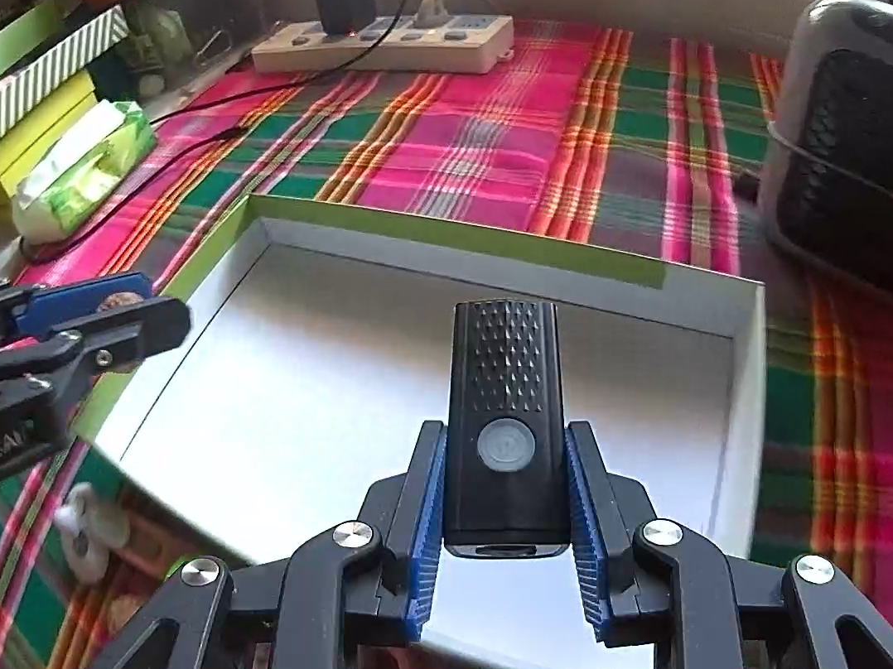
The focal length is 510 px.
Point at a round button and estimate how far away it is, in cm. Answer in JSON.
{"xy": [505, 446], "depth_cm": 10.9}
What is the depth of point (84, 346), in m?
0.109
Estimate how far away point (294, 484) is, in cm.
17.1
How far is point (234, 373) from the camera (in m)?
0.204
